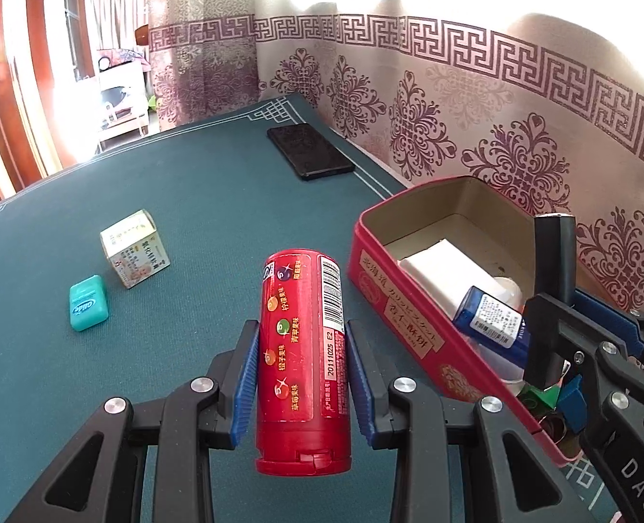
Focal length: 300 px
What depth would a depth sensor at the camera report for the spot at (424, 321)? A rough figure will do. Roughly 183 mm.
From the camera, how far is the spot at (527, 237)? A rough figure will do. Looks like 258 mm.
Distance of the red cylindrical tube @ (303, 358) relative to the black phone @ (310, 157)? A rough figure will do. Roughly 341 mm.
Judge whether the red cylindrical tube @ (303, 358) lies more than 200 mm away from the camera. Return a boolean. False
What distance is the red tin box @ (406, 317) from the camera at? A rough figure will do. Depth: 201 mm.
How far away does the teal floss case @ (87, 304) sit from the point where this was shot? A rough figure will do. It's 197 mm away.
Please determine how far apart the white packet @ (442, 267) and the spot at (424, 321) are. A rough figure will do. That's roughly 49 mm.
